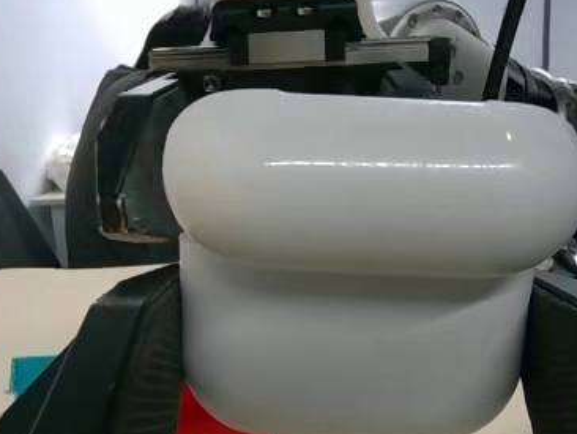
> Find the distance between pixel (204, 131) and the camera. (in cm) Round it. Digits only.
8
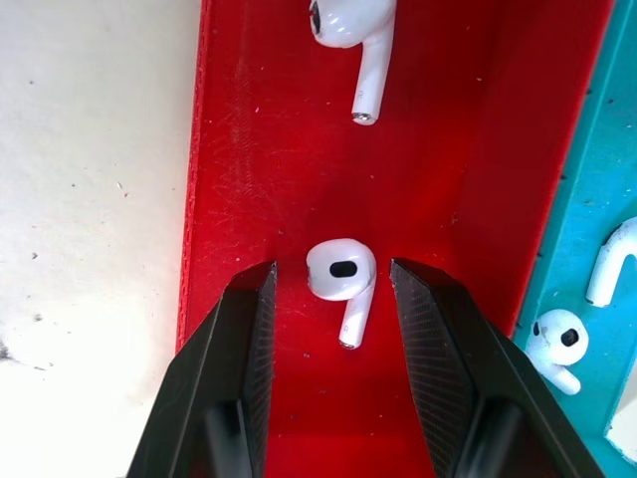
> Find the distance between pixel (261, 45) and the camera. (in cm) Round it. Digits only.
9
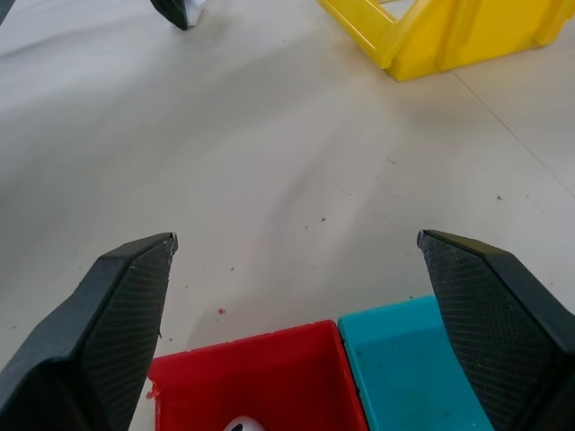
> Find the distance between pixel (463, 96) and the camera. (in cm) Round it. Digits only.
26
